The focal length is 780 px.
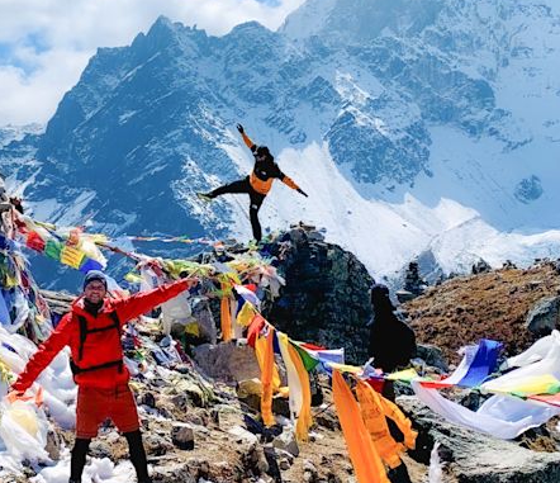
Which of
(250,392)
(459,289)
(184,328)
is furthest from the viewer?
(459,289)

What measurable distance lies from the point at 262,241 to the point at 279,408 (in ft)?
38.8

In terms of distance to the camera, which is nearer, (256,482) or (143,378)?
(256,482)

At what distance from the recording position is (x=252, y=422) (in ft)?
35.7

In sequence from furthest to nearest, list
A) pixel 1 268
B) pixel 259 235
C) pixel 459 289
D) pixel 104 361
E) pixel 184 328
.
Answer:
1. pixel 459 289
2. pixel 259 235
3. pixel 184 328
4. pixel 1 268
5. pixel 104 361

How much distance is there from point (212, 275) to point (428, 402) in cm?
805

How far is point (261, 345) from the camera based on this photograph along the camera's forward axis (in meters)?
10.0

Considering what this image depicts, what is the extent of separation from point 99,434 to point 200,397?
289cm

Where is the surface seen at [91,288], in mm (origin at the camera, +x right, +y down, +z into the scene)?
(-1645, 414, 6721)

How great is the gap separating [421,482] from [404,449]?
3.69 feet

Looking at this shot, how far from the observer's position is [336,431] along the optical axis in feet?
38.9

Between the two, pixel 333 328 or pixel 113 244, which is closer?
pixel 113 244

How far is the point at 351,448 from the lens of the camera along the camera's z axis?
263 inches

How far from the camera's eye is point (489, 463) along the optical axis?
10.5m

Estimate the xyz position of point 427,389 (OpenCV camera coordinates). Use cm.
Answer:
(129, 131, 715)

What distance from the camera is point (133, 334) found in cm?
1259

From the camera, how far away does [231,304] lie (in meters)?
14.2

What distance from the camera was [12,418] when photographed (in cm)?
757

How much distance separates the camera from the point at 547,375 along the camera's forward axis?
6.95 m

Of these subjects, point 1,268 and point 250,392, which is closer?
point 1,268

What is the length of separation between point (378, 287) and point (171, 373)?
3358 mm

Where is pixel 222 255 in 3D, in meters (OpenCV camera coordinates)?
(-1.60, 0.39, 21.53)

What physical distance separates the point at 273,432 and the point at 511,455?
311 cm
